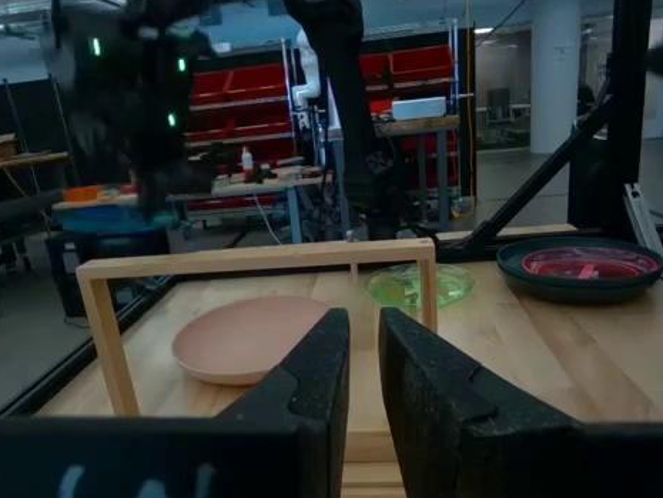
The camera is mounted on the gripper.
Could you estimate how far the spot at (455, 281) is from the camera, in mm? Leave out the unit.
674
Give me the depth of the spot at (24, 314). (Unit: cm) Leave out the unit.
333.1
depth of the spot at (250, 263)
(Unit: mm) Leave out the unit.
323
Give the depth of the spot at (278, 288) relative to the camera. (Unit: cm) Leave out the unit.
73.4
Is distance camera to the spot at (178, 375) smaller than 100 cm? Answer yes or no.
yes
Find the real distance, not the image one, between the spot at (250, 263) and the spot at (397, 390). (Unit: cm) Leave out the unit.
24.5
